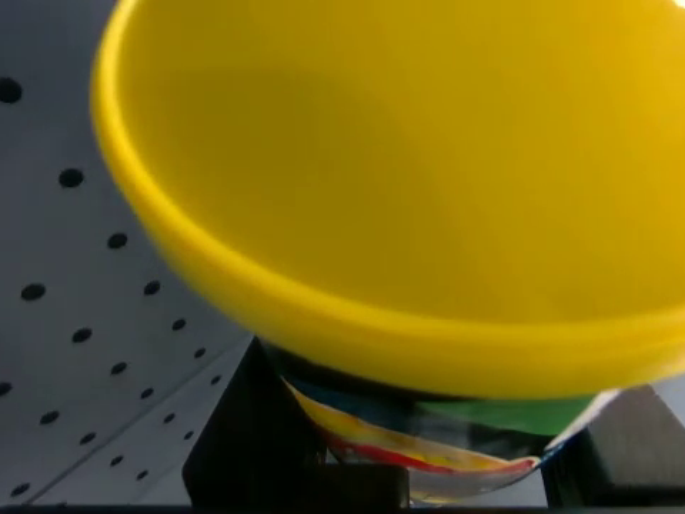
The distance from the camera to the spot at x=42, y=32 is 0.14 m.
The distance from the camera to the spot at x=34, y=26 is 0.13 m.
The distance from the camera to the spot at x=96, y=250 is 0.17 m.
